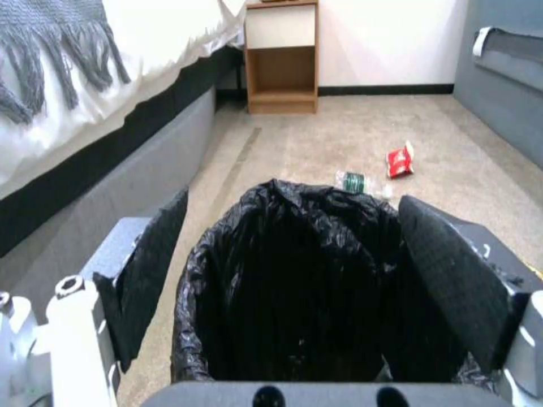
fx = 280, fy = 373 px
Taking the trash bin at (294,282) as the reference, the spot at pixel (303,39) is farther away by 104.3 cm.
The z-distance from the camera to the spot at pixel (415,109) is 150.3 cm.
Seen from the camera, the spot at pixel (141,46) lies at a depth of 62.9 cm.
In this photo, of the spot at pixel (399,88) and the spot at pixel (473,203), the more distant one is the spot at pixel (399,88).
From the viewpoint of this photo, the spot at pixel (187,355) is 19.4 cm away.
The spot at pixel (202,107) lies at roughly 113.3 cm from the camera.
